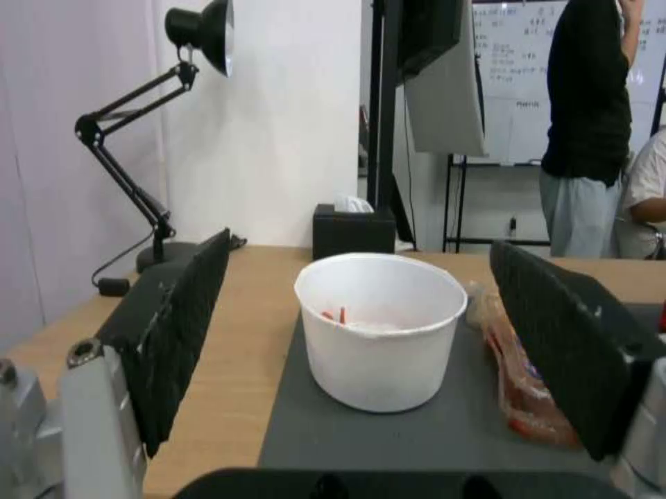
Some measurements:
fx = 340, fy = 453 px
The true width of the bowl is 19.1 cm.
